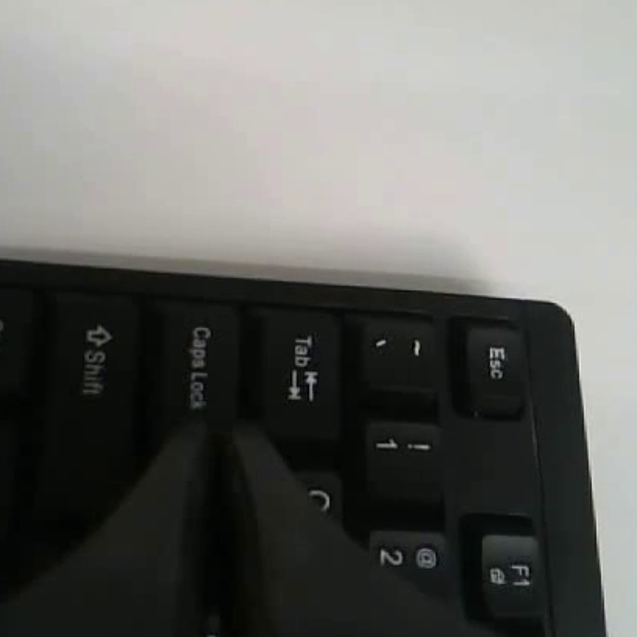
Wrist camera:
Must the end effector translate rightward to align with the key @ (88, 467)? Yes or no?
No.
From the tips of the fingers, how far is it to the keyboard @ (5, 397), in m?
Something like 0.042 metres.
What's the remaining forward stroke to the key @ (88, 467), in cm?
1.2 centimetres or so.
